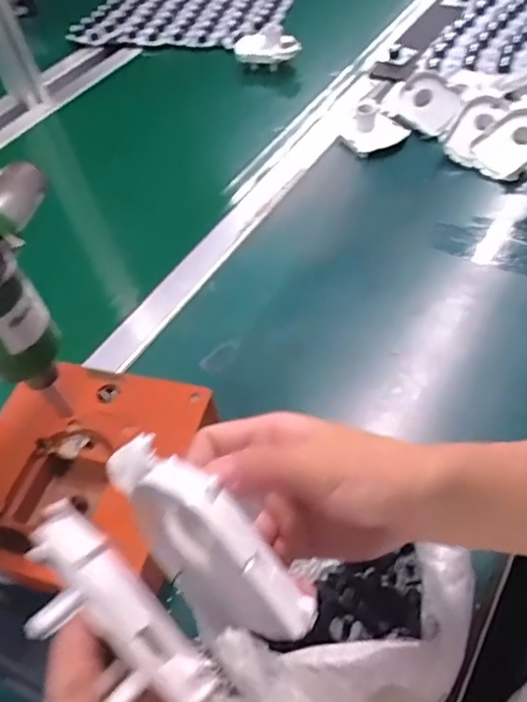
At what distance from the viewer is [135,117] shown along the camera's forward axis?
3.034 feet

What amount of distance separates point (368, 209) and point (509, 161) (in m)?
0.164

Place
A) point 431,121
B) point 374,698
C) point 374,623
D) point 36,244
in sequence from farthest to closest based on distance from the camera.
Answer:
point 36,244 → point 431,121 → point 374,623 → point 374,698

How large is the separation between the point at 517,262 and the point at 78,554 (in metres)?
0.489

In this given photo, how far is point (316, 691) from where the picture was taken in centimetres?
30.9

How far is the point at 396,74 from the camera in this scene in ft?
2.497

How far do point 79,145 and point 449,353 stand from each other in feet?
2.369

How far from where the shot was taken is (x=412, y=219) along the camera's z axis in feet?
1.929

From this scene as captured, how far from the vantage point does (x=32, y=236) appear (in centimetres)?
102.5

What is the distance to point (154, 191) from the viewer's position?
38.64 inches

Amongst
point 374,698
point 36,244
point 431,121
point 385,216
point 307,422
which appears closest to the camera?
point 307,422

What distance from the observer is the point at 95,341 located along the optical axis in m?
1.171

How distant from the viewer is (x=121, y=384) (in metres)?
0.413

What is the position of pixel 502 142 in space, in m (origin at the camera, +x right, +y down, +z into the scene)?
(0.266, -0.232, 0.616)

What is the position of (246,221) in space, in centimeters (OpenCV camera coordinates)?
(-2.0, -14.7, 63.1)

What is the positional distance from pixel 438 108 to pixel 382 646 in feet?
1.925

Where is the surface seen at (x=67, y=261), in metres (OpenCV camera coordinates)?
(-0.379, -0.174, 1.071)

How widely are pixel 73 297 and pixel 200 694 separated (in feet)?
3.391

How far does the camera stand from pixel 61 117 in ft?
2.916

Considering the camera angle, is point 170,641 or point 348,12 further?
point 348,12

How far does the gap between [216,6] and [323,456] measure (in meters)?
0.938

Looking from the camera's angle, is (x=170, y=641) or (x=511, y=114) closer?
(x=170, y=641)

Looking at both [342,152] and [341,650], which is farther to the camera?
[342,152]
